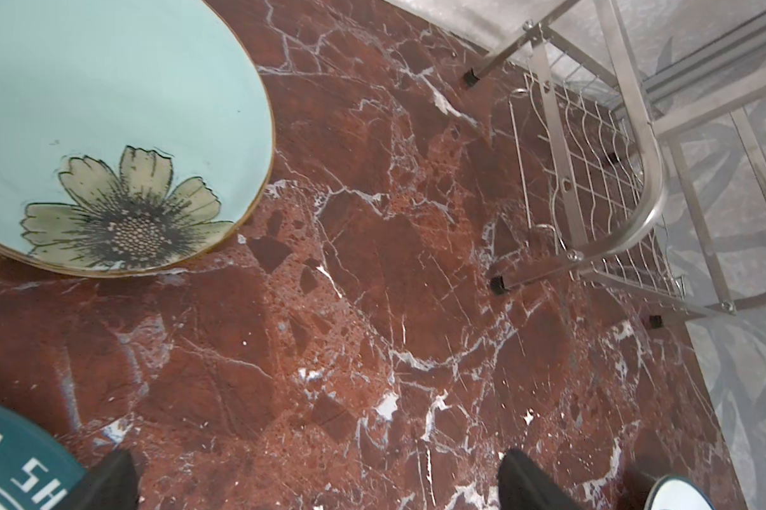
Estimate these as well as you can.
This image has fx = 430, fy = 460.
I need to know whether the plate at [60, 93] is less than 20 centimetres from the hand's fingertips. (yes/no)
no
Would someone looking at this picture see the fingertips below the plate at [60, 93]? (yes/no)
yes
